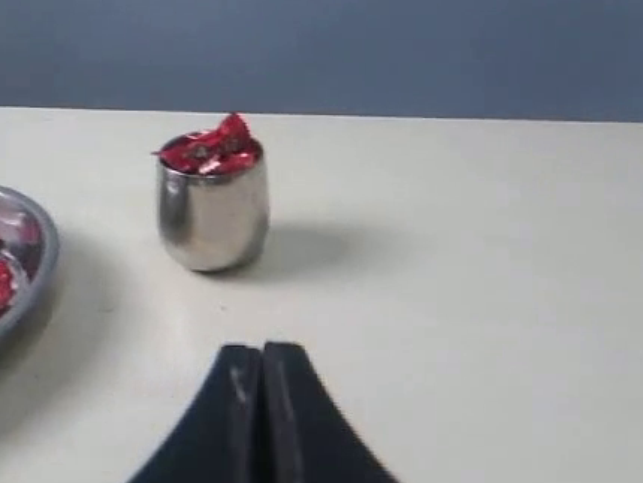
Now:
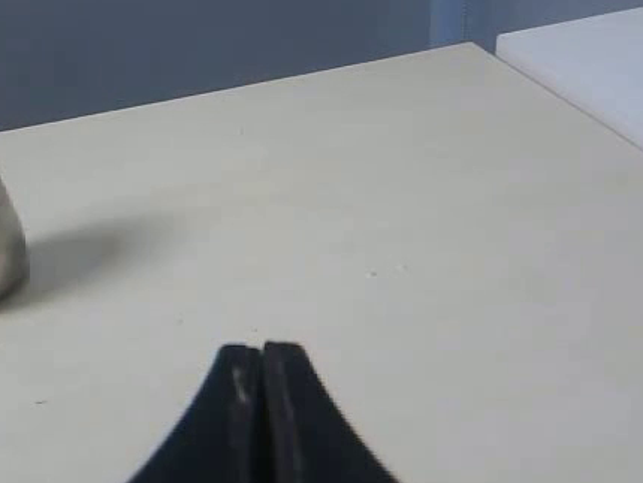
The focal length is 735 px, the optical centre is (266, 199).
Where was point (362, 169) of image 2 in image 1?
[618, 238]
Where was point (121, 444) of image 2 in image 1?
hidden
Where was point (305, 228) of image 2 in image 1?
[546, 283]
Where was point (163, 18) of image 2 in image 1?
[421, 36]
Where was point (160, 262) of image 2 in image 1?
[388, 277]
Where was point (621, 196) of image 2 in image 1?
out of view
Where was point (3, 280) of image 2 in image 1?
[243, 253]
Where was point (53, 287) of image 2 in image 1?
[282, 272]
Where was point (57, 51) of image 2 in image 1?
[312, 47]
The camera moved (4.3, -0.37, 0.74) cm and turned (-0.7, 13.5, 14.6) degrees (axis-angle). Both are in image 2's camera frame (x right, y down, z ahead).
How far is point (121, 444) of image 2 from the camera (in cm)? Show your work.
Match in image 1: hidden, so can't triangulate
Estimated depth: about 34.8 cm
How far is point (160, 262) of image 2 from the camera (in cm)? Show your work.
Match in image 1: (388, 277)
Lens distortion: small
With the camera's turn undone = (388, 277) rotated by (0.7, -13.5, -14.6) degrees = (230, 256)
Parallax in x = 230 - 160 = 70 px
Pixels from centre = 230 - 266 = -36 px
Depth = (focal length * move right - pixels from centre * move ahead) / parallax = (735 * 4.3 - (-36) * 0.74) / 70 = (3160.5 - (-26.64)) / 70 = 3187.14 / 70 = 45.5 cm
